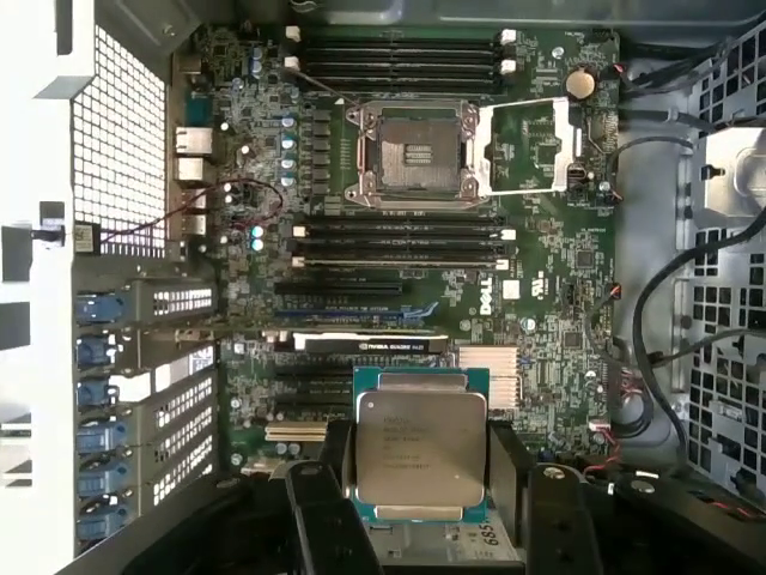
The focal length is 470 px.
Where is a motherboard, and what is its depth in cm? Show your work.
Pixel: (415, 215)
Opposite edges: (217, 249), (612, 243)
Size in pixels = sqrt((612 - 217)^2 + (249 - 243)^2) = 395 px
Physical size ≈ 28.6 cm
Depth = focal length * physical size / size in pixels = 470 * 28.6 / 395 = 34.0 cm
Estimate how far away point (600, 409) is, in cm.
34.5
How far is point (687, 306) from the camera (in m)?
0.357
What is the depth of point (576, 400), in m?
0.346
